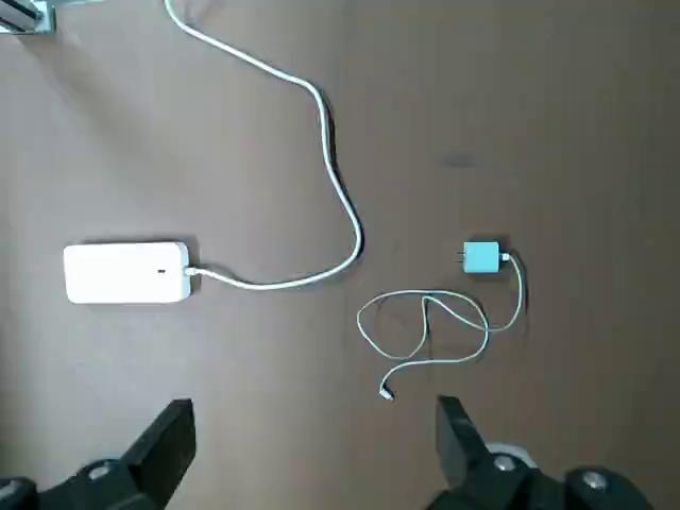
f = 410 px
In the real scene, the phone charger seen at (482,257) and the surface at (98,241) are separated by 0.57 meters, point to point.
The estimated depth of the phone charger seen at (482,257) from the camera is 0.56 meters.
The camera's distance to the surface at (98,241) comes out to 0.63 meters.
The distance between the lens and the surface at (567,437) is 0.60 meters.
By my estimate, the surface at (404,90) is 0.57 meters from the camera.
